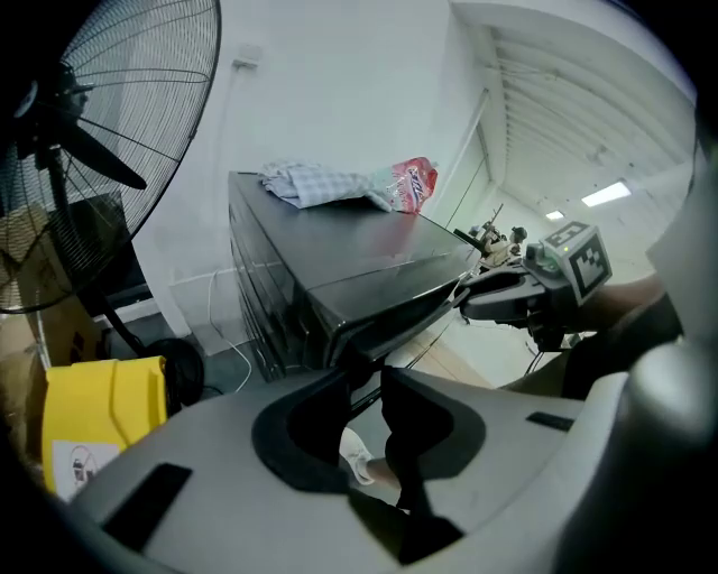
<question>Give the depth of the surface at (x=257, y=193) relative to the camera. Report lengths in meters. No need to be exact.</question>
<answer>0.22 meters, roughly.</answer>
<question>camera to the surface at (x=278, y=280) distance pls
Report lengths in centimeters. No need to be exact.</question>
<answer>14 centimeters.</answer>
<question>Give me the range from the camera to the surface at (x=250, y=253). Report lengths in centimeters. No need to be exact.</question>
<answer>I'd estimate 19 centimeters.</answer>
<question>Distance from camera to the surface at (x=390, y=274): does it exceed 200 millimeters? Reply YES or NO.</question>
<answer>NO</answer>
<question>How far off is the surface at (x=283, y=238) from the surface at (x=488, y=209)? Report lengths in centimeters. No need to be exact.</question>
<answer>~545 centimeters</answer>
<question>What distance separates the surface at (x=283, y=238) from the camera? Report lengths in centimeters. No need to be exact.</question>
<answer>It's roughly 14 centimeters from the lens.</answer>
